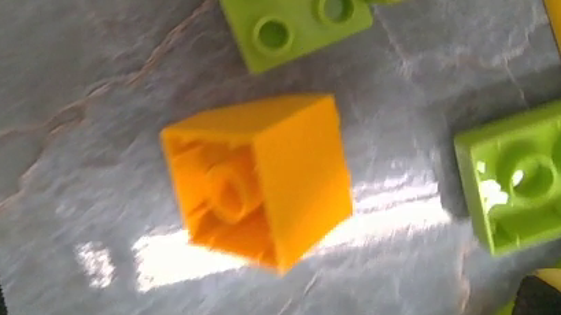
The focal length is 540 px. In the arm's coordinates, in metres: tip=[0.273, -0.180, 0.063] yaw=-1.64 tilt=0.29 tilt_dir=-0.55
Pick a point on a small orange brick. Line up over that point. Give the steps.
Small orange brick: pixel (259, 174)
Where the gripper would land: (242, 222)
Offset right in the picture ≈ 0.003 m
Offset up in the picture ≈ 0.014 m
Picture right, in the arm's axes = (cos(yaw), sin(yaw)) = (cos(-1.64), sin(-1.64)) = (-0.069, -0.998)
Picture up, in the arm's axes = (-sin(yaw), cos(yaw)) = (0.998, -0.069)
Move = offset right · picture right + offset up · picture up = 0.003 · (-0.069, -0.998) + 0.014 · (0.998, -0.069) = (0.014, -0.004) m
Target = tip + move = (0.273, -0.180) + (0.014, -0.004) = (0.287, -0.184) m
Distance to move = √(0.014² + (-0.004)²) = 0.015 m
Lined up already (within 0.02 m)? 0.015 < 0.02, so yes
